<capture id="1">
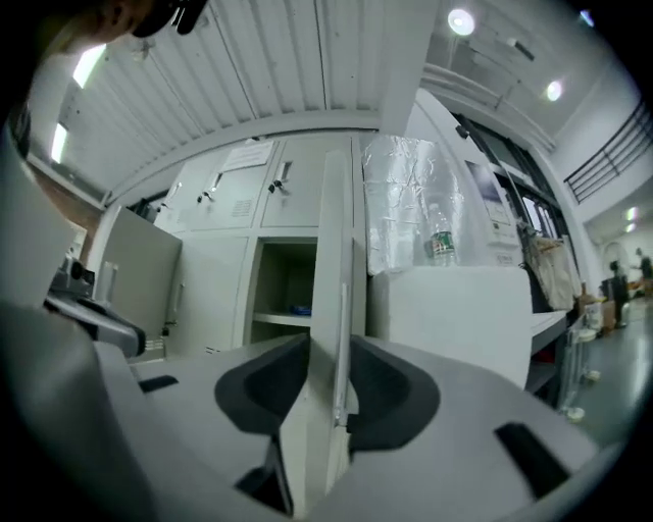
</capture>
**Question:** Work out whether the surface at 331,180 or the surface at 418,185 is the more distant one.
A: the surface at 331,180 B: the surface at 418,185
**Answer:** B: the surface at 418,185

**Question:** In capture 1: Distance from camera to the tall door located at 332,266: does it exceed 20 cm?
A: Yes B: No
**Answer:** B: No

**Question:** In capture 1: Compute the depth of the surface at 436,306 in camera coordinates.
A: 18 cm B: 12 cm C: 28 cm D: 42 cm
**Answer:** C: 28 cm

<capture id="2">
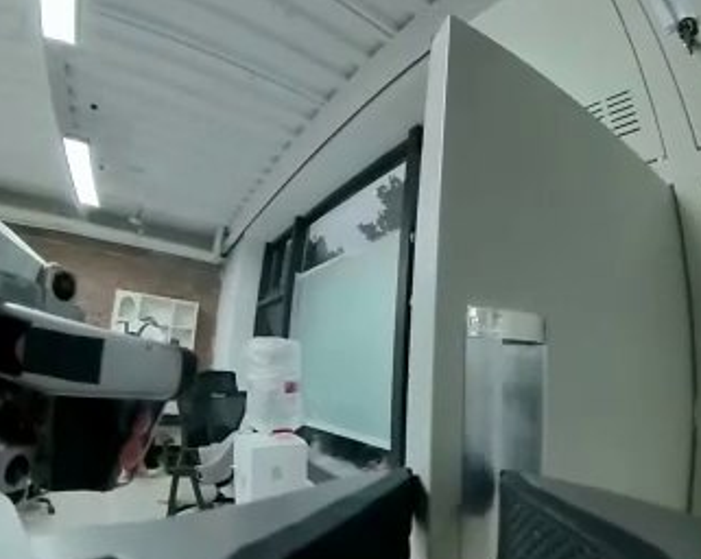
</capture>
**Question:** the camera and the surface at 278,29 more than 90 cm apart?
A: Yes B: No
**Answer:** A: Yes

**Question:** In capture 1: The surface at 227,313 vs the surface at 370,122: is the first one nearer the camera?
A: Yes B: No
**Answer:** A: Yes

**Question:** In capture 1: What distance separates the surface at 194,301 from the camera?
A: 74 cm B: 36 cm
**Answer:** B: 36 cm

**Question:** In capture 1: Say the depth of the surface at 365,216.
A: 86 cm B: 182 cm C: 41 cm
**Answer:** C: 41 cm

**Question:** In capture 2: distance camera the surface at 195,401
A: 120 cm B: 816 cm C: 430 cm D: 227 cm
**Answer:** D: 227 cm

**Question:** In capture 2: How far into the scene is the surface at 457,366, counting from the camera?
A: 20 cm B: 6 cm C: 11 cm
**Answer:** C: 11 cm

